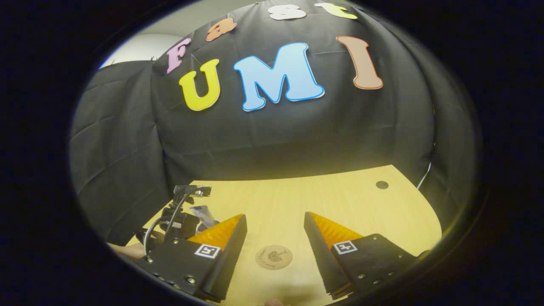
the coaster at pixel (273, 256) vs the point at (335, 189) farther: point at (335, 189)
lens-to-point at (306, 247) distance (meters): 0.267
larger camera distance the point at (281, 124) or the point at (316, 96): point at (281, 124)
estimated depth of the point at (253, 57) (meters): 0.470
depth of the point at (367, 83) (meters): 0.352
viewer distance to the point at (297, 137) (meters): 0.559
